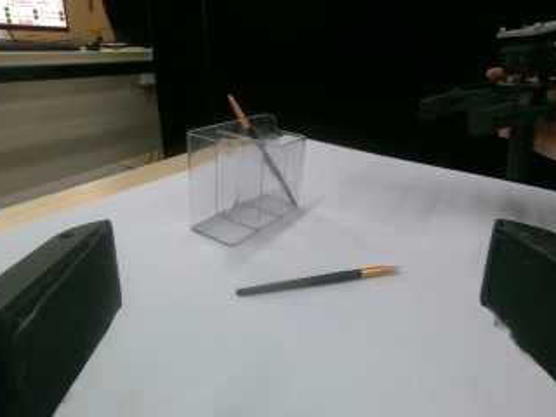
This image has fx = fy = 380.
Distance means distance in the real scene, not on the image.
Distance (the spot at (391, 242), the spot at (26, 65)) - 108.8 cm
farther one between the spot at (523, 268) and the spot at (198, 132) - the spot at (198, 132)
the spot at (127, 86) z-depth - 165.5 cm
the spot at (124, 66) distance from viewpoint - 123.6 cm
